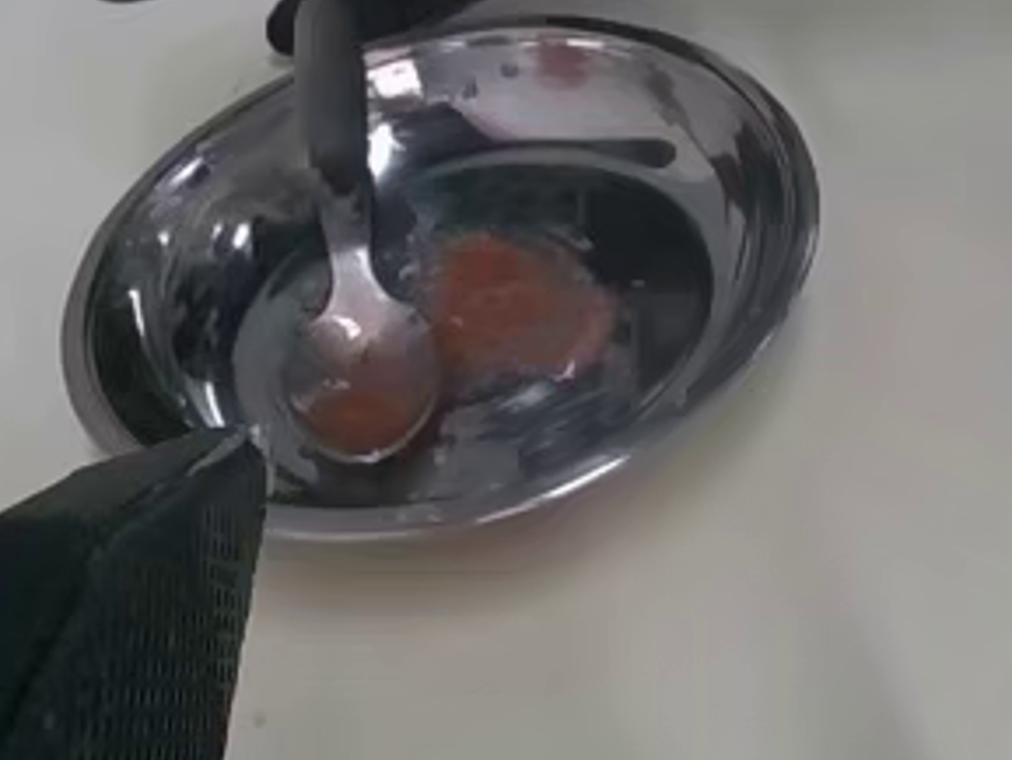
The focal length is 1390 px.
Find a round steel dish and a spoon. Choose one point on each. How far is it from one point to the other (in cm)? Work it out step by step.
Round steel dish: at (597, 141), depth ≈ 28.6 cm
Spoon: at (362, 372), depth ≈ 25.1 cm
Offset in the image plane ≈ 6.3 cm
Depth offset = 28.6 - 25.1 = 3.5 cm
Distance = sqrt(offset in the image plane^2 + depth offset^2) = sqrt(6.3^2 + 3.5^2) = 7.2 cm
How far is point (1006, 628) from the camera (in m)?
0.201
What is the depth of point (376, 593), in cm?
22.4
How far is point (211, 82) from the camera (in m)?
0.339
